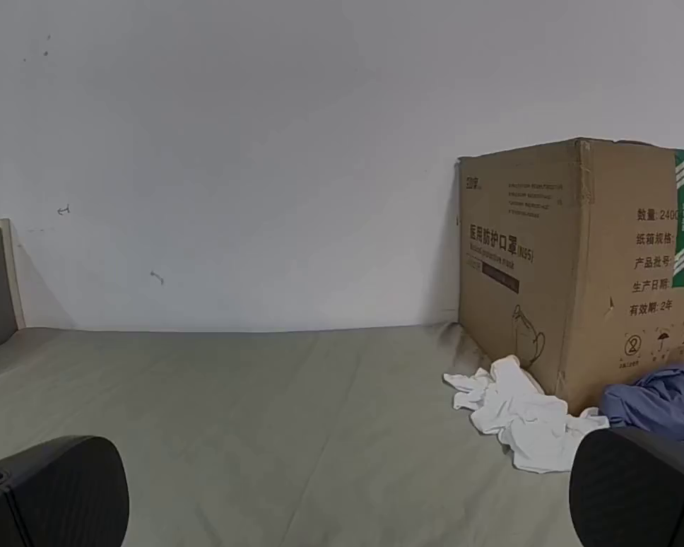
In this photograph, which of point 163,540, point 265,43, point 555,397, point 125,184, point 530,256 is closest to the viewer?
point 163,540

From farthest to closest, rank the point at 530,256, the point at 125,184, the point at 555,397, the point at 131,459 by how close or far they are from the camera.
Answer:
the point at 125,184 → the point at 530,256 → the point at 555,397 → the point at 131,459

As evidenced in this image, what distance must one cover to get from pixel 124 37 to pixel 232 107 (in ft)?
1.500

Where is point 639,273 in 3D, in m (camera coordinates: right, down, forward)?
(0.505, 0.011, 0.562)

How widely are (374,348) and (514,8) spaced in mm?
1126

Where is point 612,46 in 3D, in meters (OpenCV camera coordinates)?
(0.947, -0.772, 1.033)

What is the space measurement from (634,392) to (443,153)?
32.49 inches

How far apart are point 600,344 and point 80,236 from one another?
1.411 meters

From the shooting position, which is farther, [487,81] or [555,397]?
[487,81]

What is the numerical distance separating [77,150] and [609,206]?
1407mm

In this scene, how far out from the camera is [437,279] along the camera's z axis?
3.919 feet

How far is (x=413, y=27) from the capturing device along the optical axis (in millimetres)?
1026

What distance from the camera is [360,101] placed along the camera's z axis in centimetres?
107.4

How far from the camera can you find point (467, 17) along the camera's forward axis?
101.8cm

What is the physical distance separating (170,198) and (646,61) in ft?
5.622

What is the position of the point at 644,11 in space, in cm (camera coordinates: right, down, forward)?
(113.7, -95.4, 99.5)

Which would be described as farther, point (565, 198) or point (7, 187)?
point (7, 187)

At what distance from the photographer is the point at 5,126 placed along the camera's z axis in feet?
3.371

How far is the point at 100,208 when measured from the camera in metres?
1.110

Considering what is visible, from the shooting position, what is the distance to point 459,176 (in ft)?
3.700

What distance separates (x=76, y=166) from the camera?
1.077 meters

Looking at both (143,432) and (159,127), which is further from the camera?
(159,127)

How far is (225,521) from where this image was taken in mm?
455
